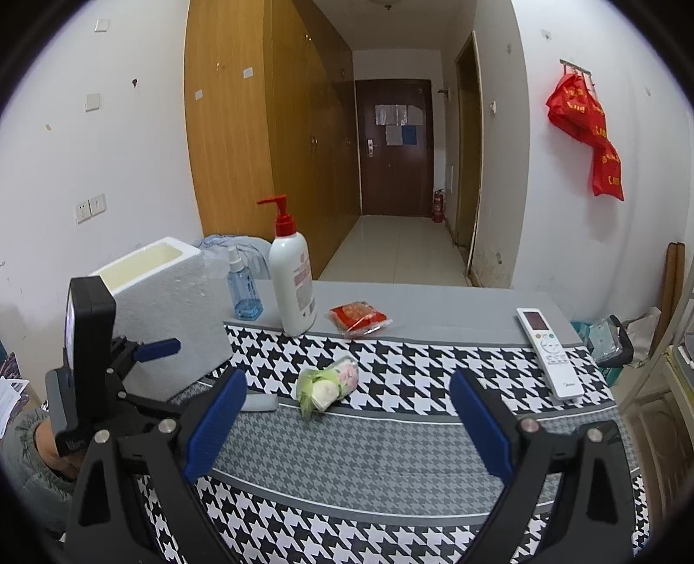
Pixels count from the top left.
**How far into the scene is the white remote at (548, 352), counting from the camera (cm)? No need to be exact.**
Around 28 cm.

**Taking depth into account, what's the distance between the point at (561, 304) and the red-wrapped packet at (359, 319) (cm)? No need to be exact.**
I'd say 142 cm.

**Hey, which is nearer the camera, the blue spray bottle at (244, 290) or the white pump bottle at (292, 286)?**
Closer: the white pump bottle

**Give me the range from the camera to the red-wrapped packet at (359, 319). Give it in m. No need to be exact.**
Roughly 0.37 m.

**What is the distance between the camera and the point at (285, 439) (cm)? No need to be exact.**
About 24 cm from the camera.

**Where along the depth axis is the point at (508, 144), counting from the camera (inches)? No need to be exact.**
About 42 in from the camera.

